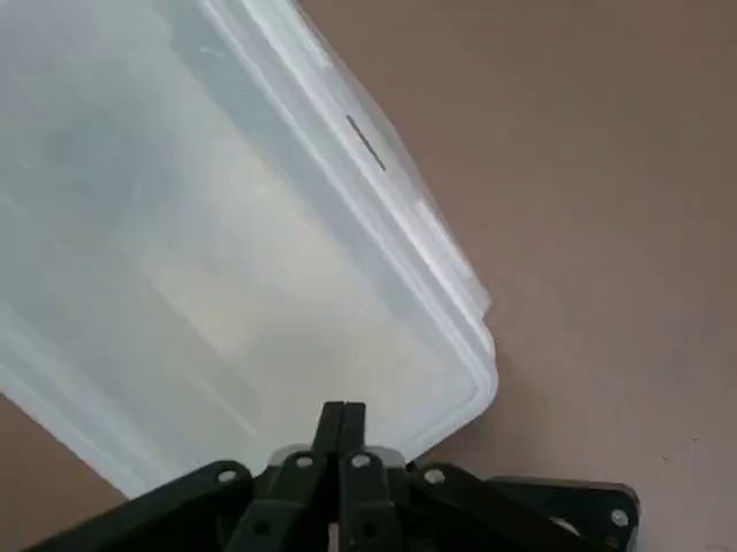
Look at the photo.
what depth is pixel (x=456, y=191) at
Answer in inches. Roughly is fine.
About 11in.
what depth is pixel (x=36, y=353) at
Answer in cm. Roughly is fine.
Approximately 27cm.
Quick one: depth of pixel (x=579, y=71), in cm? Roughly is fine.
Pixel (x=579, y=71) sits about 27cm away.
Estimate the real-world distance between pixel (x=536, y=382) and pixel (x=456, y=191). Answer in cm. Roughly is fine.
About 15cm apart.
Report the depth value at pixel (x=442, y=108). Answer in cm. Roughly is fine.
Around 27cm.
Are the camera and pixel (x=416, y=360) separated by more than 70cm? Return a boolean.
False
